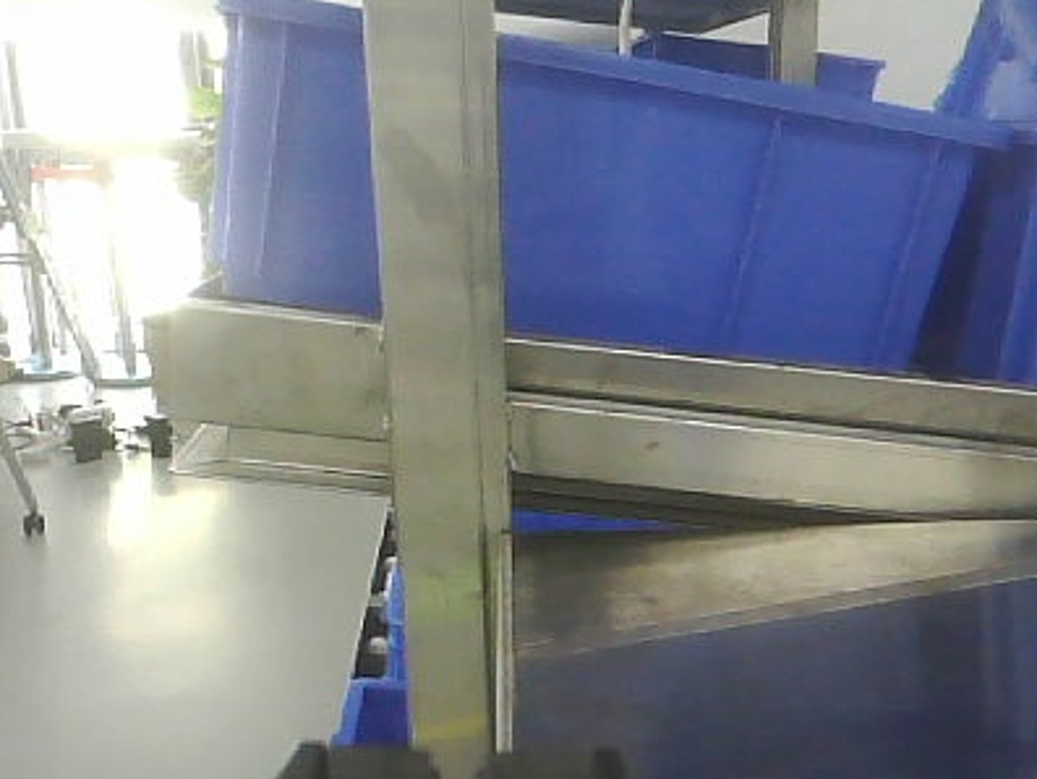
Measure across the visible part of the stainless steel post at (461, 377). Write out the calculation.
True size ~ 6.1 cm
Edge pixels: (387, 381), (502, 376)
Apparent size = sqrt((502 - 387)**2 + (381 - 376)**2) = 115 px
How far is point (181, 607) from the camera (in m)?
2.586
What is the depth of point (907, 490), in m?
0.716
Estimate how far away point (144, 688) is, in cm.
221.6
